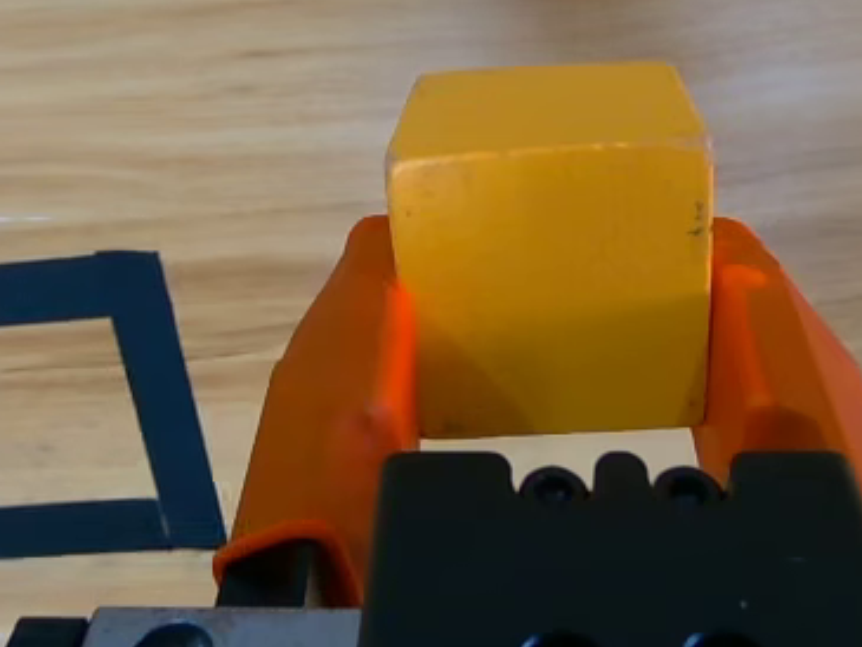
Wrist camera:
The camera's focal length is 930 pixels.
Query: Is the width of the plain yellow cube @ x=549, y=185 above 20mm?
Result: Yep.
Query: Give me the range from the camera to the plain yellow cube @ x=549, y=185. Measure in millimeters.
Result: Somewhere near 116mm.
